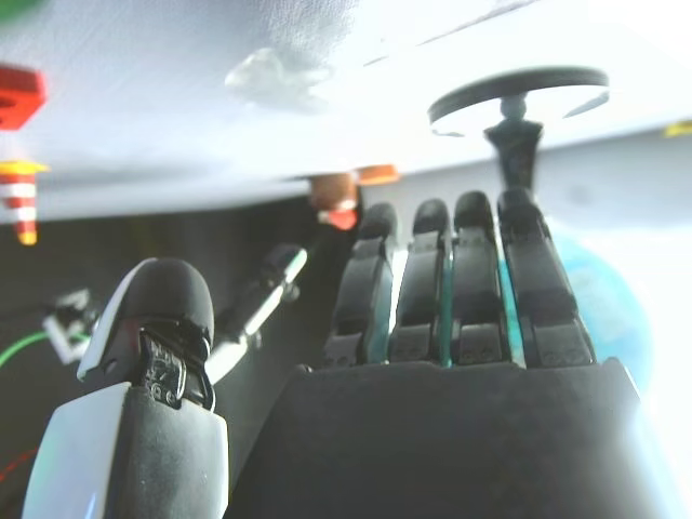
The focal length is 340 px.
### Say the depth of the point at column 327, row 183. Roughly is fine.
43 centimetres from the camera.

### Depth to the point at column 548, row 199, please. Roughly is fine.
Its depth is about 48 centimetres.

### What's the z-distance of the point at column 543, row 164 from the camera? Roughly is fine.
It's roughly 47 centimetres from the lens.

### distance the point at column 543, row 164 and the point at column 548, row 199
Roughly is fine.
~5 centimetres

